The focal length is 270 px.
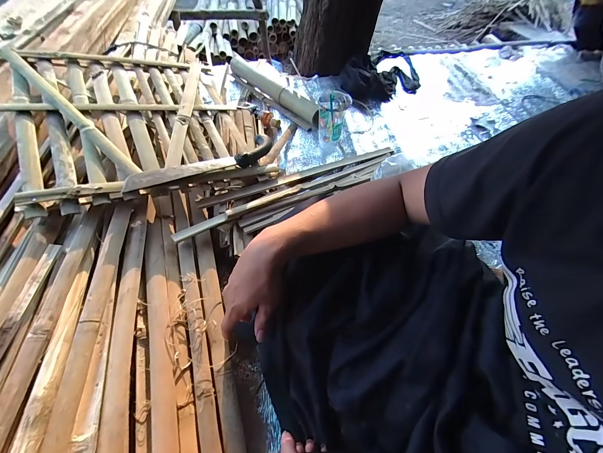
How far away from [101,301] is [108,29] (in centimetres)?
106.6

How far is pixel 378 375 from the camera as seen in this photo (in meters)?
0.34

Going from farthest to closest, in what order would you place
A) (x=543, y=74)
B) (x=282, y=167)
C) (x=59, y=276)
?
(x=543, y=74), (x=282, y=167), (x=59, y=276)

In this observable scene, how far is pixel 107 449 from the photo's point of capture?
347 mm

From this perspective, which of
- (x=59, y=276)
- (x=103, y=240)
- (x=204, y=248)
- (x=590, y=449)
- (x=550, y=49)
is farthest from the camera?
(x=550, y=49)

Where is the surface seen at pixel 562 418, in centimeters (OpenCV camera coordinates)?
(24.9, 18.3, 25.7)

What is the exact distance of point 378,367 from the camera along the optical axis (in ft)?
1.12

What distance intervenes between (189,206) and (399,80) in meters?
0.96

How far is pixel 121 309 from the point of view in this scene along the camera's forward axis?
444 millimetres

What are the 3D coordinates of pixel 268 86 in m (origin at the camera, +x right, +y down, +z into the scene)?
(-0.119, -0.510, 0.981)

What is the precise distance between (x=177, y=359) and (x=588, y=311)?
19.96 inches

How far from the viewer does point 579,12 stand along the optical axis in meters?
1.16

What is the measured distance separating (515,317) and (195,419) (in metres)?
0.45

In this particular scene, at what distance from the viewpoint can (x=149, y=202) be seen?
0.57m

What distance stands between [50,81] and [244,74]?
23.47 inches

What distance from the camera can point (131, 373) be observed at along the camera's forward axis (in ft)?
1.35

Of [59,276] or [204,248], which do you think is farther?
[204,248]

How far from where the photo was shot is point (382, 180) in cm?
40.6

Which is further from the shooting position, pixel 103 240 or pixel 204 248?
pixel 204 248

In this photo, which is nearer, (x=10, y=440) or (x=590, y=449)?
(x=590, y=449)

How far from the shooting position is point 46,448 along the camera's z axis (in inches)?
12.99

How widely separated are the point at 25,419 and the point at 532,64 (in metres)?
1.87

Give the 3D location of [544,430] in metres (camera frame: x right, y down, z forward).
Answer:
(0.239, 0.200, 0.264)
